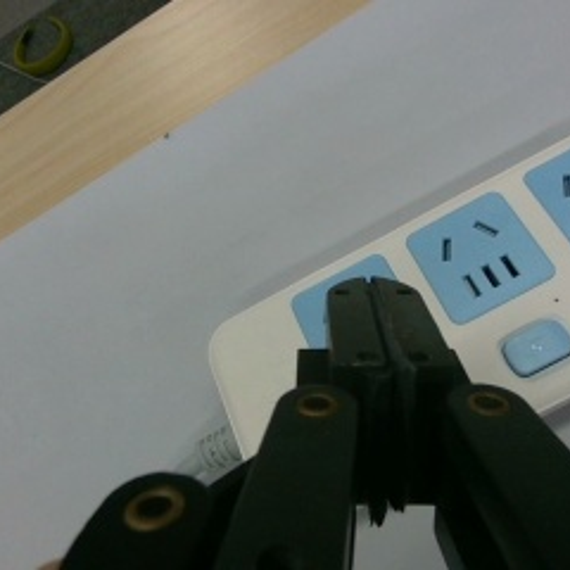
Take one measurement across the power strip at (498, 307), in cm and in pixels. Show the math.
True span ≈ 6.9 cm
Edge pixels: (444, 202), (550, 406)
Span in pixels = √((550 − 444)² + (406 − 202)²) = 230 px
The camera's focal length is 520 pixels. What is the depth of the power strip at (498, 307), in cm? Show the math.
Depth = focal length × true span / span in pixels = 520 × 6.9 / 230 = 15.6 cm
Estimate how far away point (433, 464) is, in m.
0.080
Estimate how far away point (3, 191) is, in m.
0.276
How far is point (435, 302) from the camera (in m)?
0.156
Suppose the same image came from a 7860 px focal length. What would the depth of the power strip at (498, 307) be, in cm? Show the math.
Depth = focal length × true span / span in pixels = 7860 × 6.9 / 230 = 235.8 cm
